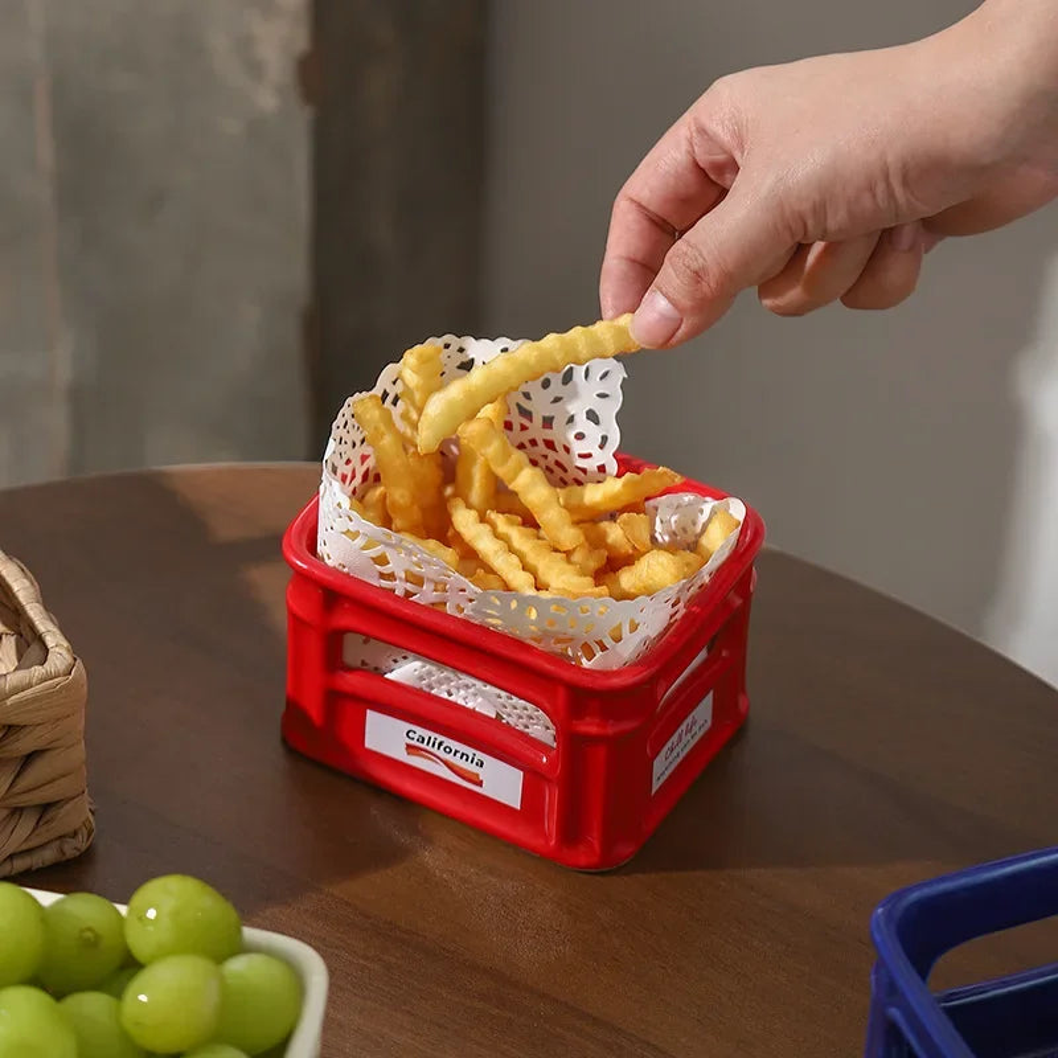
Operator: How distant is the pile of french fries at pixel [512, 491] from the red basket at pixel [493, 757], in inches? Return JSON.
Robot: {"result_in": 3.8}
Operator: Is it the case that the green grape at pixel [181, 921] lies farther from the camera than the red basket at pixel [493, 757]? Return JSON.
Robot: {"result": false}
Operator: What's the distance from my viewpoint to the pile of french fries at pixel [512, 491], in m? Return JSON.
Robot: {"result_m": 0.835}
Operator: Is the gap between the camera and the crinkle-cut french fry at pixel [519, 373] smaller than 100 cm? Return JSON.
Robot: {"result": true}
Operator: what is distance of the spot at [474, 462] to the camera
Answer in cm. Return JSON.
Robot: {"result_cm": 82.2}
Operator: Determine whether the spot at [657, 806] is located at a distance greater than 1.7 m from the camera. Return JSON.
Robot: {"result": false}
